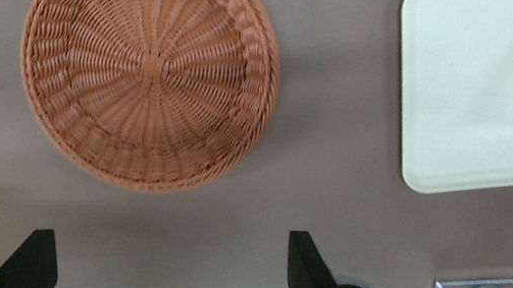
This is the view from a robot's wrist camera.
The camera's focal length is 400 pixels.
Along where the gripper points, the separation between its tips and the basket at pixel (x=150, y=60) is 33.0 cm.
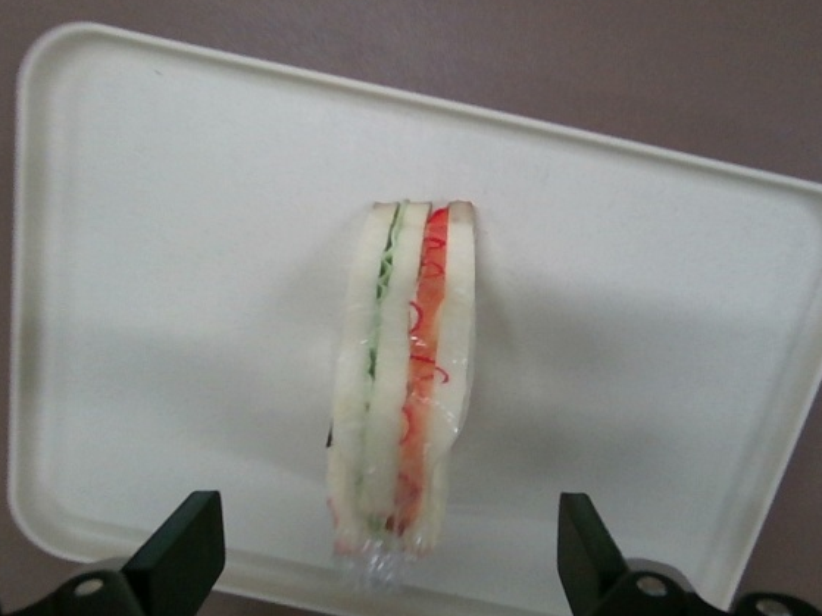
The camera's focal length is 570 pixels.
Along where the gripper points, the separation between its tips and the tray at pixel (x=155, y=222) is 12.0 cm.
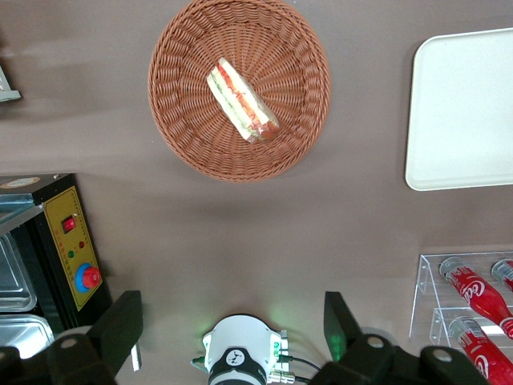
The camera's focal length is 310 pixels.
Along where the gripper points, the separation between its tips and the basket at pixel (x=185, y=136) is 41.0 cm.
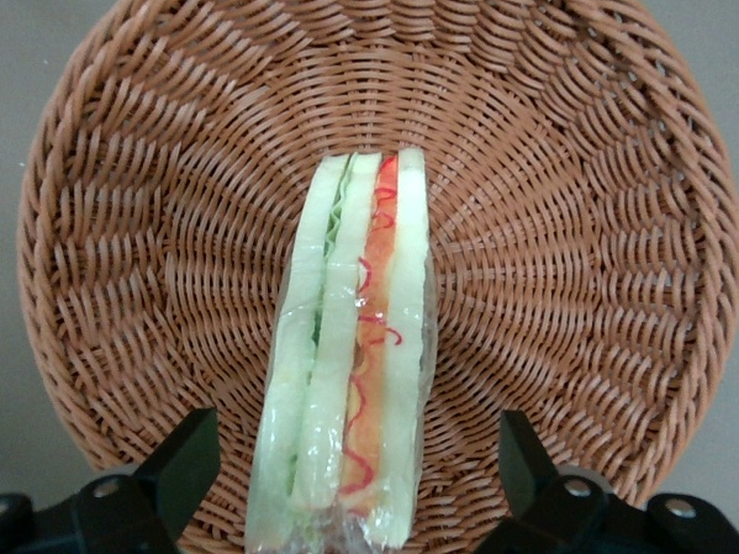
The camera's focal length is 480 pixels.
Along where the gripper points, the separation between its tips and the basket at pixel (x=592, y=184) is 7.3 cm.
